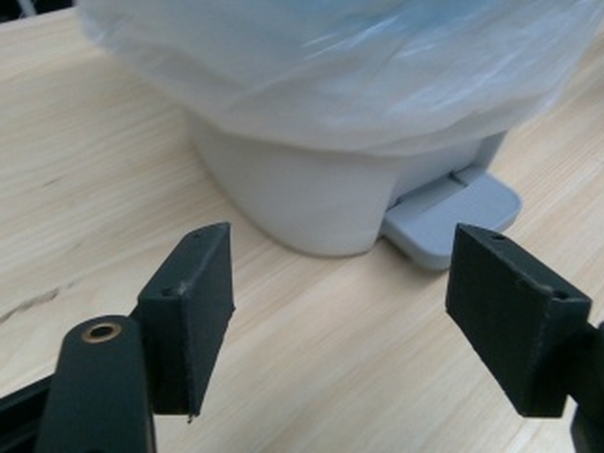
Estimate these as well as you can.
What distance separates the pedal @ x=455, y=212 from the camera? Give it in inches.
8.0
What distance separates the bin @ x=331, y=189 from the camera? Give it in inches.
6.9
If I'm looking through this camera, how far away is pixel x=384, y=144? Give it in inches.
5.8
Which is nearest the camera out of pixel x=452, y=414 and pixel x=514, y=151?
pixel x=452, y=414
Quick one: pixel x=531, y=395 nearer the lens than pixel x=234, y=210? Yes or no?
yes
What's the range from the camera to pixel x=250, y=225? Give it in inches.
9.2
